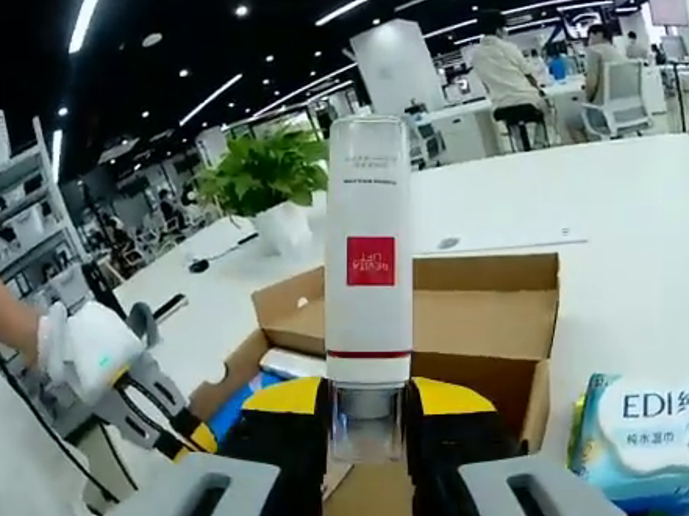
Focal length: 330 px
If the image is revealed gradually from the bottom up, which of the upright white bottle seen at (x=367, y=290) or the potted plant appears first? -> the upright white bottle
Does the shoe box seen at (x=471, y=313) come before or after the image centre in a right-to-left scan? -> before
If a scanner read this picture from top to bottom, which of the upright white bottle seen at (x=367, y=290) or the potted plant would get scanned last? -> the upright white bottle
